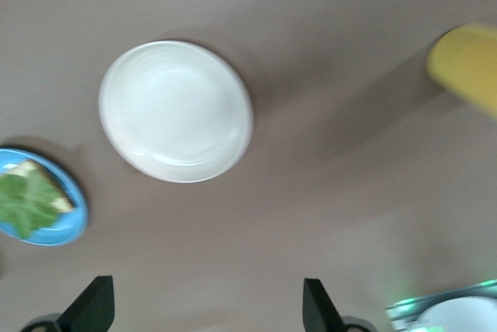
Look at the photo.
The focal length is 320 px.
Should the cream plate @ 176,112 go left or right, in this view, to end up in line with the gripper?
Right
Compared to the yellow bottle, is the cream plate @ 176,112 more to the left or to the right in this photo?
Left
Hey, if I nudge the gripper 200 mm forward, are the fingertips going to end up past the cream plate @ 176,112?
Nope
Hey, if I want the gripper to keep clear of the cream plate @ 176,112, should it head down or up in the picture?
Down
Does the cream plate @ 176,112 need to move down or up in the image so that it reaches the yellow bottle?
Up
